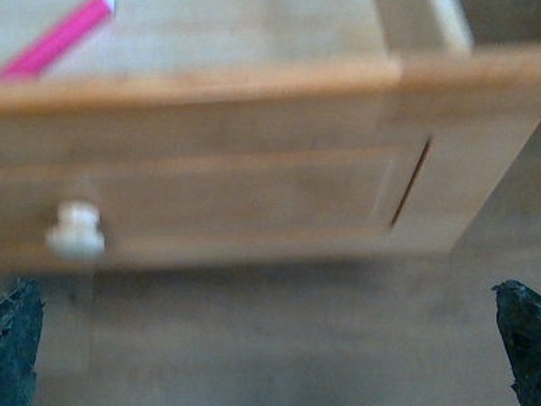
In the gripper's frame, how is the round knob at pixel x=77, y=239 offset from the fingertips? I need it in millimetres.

Go 68 millimetres left, 76 millimetres down and 116 millimetres forward.

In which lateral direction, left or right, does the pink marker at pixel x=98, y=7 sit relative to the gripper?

Should be left.

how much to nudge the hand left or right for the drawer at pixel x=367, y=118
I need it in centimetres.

For the drawer at pixel x=367, y=118: 5 centimetres right.

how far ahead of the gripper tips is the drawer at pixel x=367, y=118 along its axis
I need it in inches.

Approx. 4 inches.

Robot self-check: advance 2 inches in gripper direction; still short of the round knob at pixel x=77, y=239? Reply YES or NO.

YES

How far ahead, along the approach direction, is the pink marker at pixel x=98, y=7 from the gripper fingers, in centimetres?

Something like 30 centimetres.

